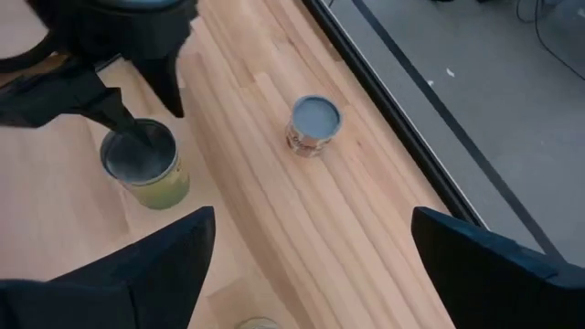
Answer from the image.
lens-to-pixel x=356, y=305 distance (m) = 0.36
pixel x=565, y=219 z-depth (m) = 1.50
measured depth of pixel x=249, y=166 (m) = 0.40
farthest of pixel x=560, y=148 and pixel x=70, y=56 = pixel x=560, y=148
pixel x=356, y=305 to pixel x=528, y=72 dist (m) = 2.19
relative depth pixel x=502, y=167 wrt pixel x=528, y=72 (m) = -0.31
